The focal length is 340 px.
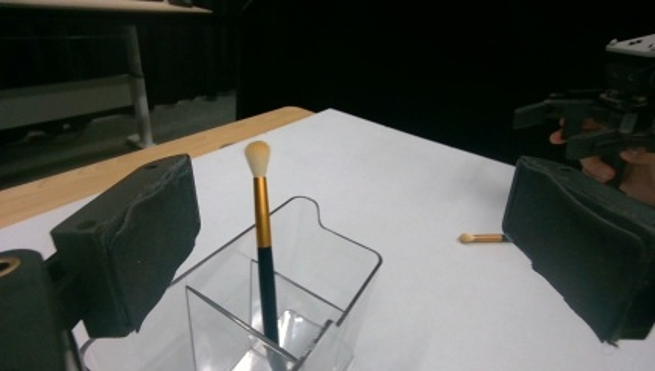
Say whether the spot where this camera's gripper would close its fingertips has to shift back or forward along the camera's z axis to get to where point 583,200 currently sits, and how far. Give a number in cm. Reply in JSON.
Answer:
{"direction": "back", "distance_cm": 4.9}

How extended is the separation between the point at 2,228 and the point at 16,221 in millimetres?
32

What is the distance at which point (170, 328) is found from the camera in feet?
0.45

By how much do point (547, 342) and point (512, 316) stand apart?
2.9 cm

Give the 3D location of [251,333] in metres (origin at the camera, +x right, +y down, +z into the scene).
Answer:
(-0.028, 0.055, 0.124)

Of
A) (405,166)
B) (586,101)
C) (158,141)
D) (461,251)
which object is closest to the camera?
(461,251)

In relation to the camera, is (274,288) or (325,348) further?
(274,288)

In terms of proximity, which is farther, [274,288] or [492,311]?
[492,311]

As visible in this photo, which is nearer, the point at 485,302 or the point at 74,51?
the point at 485,302

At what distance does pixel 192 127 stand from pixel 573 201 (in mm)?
2395

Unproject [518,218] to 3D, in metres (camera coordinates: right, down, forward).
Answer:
(0.046, 0.008, 0.081)

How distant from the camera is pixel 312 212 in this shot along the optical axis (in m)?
0.20

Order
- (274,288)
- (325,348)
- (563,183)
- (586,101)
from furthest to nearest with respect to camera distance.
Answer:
(586,101)
(274,288)
(325,348)
(563,183)

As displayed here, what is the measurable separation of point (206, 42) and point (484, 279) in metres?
2.65

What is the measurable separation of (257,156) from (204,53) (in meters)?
2.67

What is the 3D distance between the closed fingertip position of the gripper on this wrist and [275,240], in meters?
0.10

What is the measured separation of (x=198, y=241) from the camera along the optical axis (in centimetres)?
30.5

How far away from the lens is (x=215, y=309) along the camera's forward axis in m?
0.13

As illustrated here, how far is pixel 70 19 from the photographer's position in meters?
0.92

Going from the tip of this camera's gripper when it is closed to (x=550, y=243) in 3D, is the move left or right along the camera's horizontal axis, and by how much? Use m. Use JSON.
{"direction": "right", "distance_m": 0.038}

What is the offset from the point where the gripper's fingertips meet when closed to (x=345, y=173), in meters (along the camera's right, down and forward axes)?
(0.014, -0.018, 0.347)

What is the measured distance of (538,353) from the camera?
24.6 cm

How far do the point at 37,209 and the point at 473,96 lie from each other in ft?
3.00

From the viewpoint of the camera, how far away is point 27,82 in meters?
1.48

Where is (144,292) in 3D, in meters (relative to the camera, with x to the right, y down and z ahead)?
(-0.036, 0.021, 0.066)

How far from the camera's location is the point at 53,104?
147.0 cm

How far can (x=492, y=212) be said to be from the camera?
42.0cm
